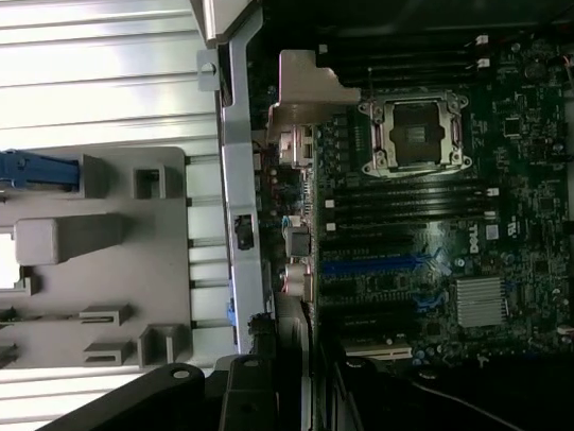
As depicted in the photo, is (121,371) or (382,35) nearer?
(382,35)

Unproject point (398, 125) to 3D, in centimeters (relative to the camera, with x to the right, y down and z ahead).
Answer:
(10.1, -8.2, 38.3)

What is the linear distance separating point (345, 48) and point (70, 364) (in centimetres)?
39.3

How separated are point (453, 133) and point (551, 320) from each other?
20.1 centimetres

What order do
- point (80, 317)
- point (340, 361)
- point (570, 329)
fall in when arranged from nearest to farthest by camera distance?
point (340, 361)
point (80, 317)
point (570, 329)

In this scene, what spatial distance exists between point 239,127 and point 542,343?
358 mm

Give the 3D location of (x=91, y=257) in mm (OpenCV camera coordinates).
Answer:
(-186, 40, 390)

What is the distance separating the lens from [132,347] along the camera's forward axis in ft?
1.288

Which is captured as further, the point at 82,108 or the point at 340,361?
the point at 82,108

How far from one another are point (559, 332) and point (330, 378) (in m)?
0.383

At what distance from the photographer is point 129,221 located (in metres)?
0.391

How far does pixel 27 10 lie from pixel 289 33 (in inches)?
9.97

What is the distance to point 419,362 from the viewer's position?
0.391 m

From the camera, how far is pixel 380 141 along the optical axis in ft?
1.252

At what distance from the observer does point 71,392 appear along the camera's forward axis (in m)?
0.401

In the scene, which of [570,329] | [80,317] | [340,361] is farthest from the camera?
[570,329]

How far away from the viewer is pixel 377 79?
0.381 meters

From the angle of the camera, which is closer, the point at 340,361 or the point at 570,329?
the point at 340,361

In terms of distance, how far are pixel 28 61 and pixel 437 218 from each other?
0.415 meters

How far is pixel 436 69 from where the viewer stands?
38.3 cm

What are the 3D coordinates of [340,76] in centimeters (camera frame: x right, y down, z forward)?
(4.8, -12.5, 37.7)

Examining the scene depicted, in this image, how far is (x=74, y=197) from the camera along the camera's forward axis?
35.6 centimetres

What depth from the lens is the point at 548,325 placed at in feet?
1.318
